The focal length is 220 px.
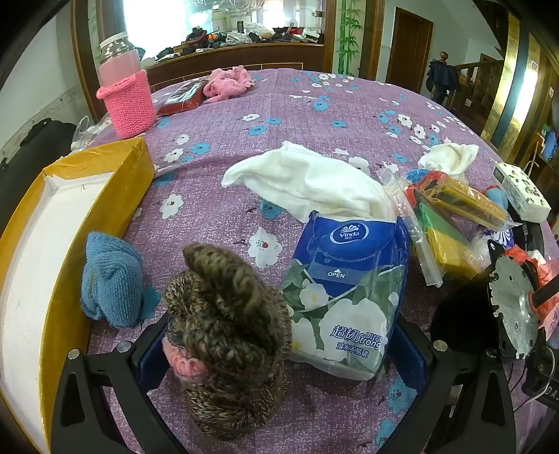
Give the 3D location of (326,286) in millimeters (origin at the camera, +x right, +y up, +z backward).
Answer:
(18, -19, -86)

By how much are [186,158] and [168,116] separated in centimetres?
17.6

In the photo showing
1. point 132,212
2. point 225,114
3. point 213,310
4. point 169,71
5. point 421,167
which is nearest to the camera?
point 213,310

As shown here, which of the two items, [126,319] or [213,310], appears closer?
[213,310]

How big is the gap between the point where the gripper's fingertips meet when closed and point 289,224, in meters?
0.046

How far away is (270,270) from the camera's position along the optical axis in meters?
0.120

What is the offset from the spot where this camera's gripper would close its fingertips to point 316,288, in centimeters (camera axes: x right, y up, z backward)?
(1.5, 1.5, 4.4)

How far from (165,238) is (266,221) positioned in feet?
0.234

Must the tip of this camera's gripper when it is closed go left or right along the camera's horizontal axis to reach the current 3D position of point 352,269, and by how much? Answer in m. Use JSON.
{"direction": "right", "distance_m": 0.030}

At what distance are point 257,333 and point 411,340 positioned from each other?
0.199ft

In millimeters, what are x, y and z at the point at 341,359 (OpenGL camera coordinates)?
(22, -44, -69)

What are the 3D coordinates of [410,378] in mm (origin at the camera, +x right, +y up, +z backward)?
(51, -55, -62)

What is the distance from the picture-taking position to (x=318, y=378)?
0.281 ft

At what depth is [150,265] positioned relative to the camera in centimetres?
12.1

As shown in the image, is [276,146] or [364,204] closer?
[364,204]

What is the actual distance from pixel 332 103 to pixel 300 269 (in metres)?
0.298

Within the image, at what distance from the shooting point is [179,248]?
0.422ft

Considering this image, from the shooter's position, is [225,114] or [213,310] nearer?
[213,310]

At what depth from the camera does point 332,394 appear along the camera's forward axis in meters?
0.080

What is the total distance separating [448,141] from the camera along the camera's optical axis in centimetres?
24.4

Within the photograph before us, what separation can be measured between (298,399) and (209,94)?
0.418 meters

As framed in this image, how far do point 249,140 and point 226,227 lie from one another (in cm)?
11.6

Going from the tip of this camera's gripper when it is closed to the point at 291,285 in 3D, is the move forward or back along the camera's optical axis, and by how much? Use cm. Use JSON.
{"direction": "back", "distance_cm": 3.9}

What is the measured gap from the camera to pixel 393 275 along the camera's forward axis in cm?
8.2

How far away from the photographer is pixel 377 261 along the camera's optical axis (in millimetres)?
87

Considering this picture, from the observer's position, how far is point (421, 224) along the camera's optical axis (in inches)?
3.76

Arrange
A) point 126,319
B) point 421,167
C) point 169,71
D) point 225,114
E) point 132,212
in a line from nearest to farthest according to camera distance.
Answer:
point 126,319 < point 132,212 < point 421,167 < point 225,114 < point 169,71
